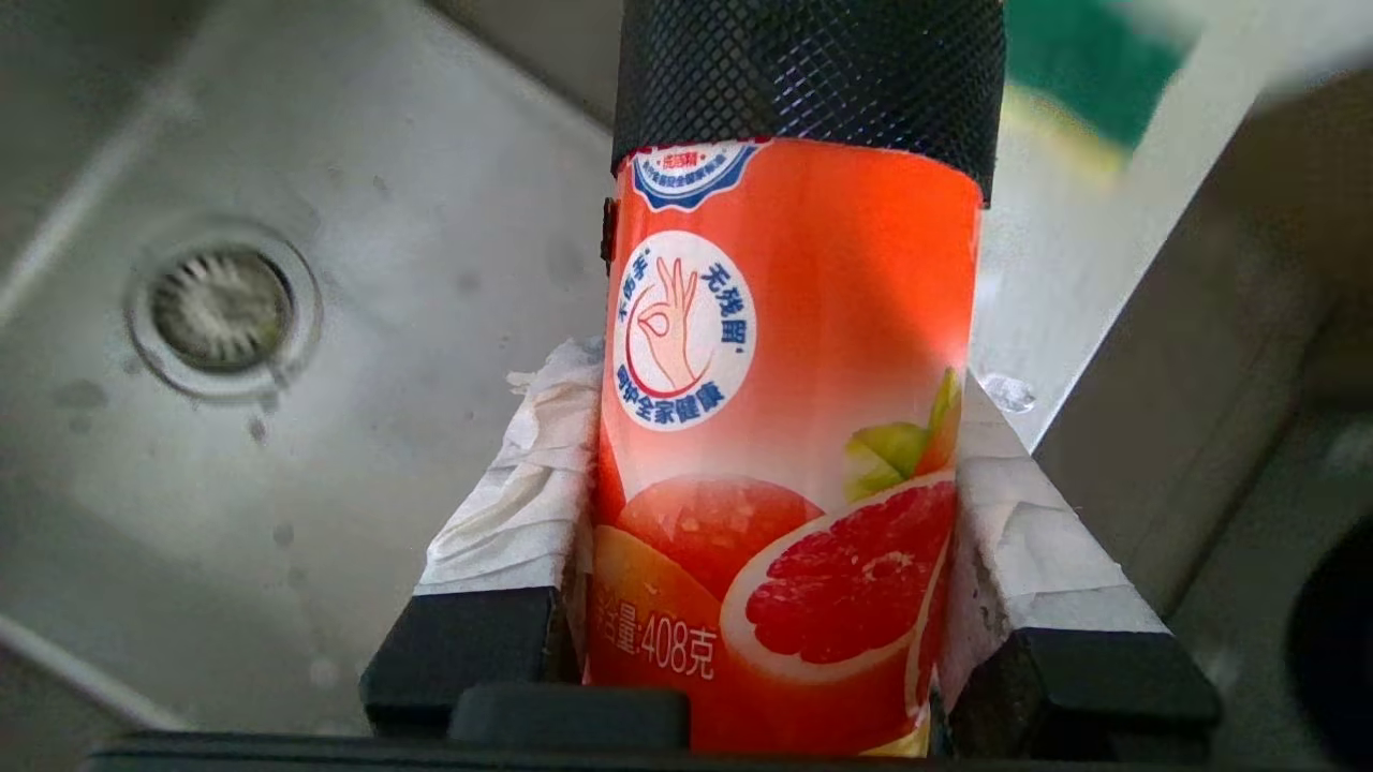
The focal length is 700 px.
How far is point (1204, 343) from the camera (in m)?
1.116
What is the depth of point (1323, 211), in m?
1.030
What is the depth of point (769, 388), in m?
0.089
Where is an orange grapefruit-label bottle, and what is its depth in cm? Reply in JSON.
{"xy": [794, 248], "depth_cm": 8.8}
